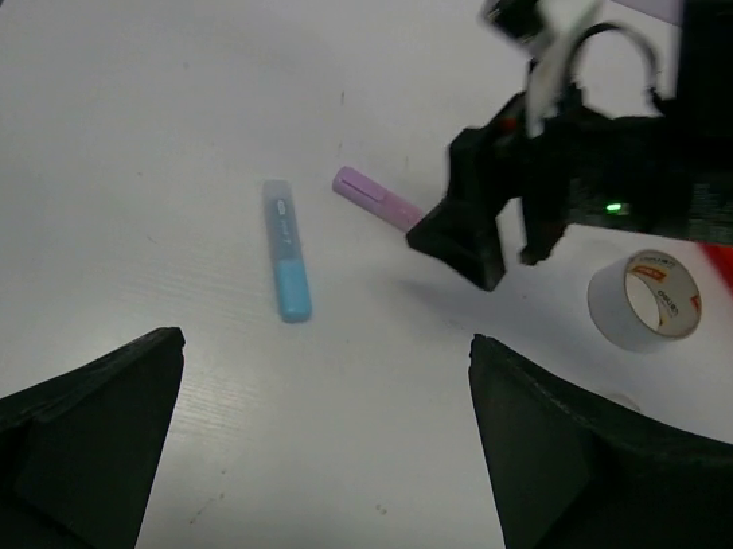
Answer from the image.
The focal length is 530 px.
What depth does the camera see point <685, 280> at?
approximately 49.0 centimetres

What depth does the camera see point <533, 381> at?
approximately 10.5 centimetres

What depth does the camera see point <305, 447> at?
approximately 38.3 centimetres

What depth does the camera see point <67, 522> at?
approximately 8.7 centimetres

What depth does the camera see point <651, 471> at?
approximately 6.2 centimetres

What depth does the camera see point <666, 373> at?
approximately 49.6 centimetres

